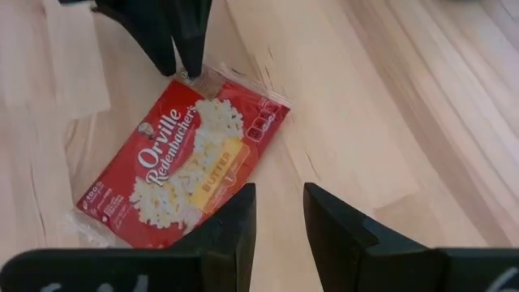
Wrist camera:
Prompt: How much space is there between your fingertips and the bag located at (203, 81)?
Response: About 17.2 centimeters

